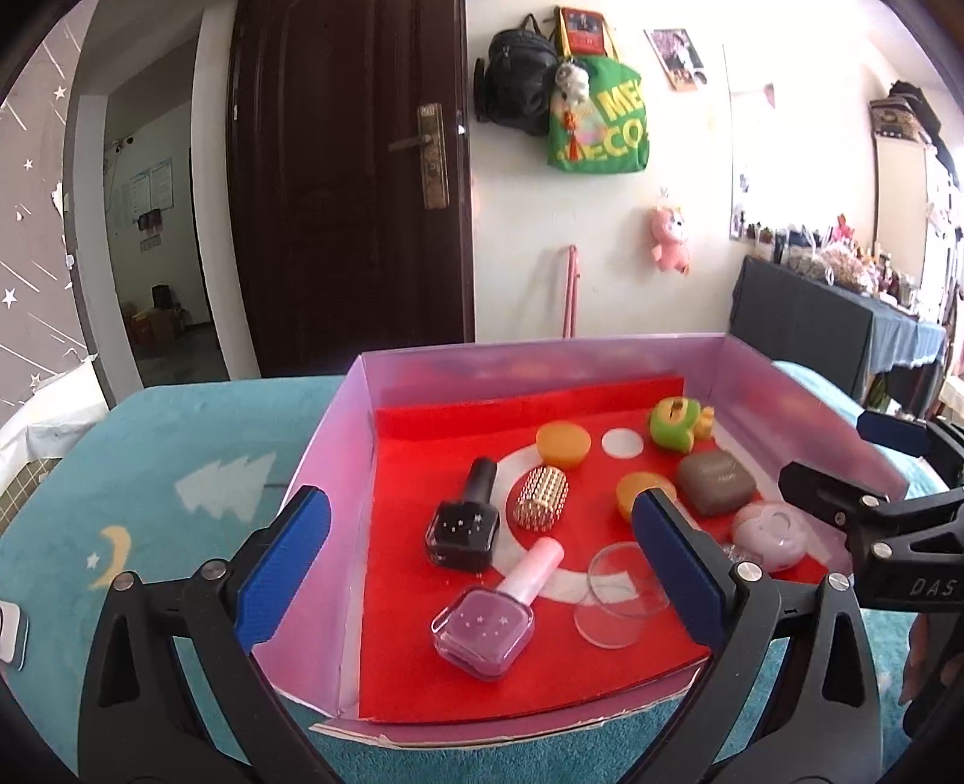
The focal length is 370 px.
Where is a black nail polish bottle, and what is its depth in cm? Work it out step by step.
Location: (460, 524)
Endpoints: (438, 507), (499, 520)
Apparent size = √((499 - 438)² + (520 - 507)²) = 62 px
Actual size ≈ 3.3 cm
Distance from the camera = focal length × actual size / apparent size = 370 × 3.3 / 62 = 19.7 cm
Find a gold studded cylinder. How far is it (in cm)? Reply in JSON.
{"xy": [540, 499], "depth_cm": 18.9}
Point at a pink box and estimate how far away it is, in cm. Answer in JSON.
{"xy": [338, 458], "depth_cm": 19.0}
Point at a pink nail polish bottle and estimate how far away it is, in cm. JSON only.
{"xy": [488, 621], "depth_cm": 12.7}
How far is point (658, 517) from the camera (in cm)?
8.9
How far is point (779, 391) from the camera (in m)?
0.216
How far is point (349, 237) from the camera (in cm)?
88.4
